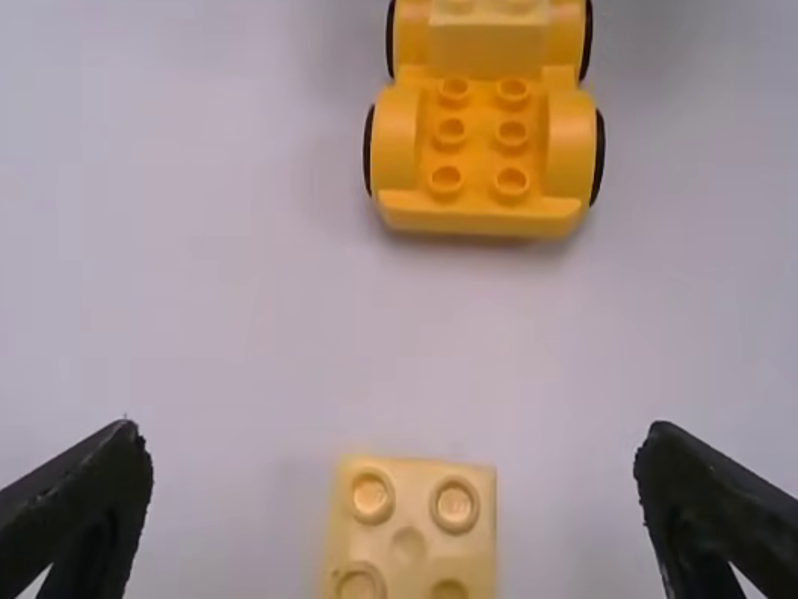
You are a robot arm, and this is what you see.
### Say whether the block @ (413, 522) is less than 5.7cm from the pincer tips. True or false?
true

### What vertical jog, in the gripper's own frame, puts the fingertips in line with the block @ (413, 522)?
down 2.4cm

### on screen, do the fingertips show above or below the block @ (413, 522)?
above

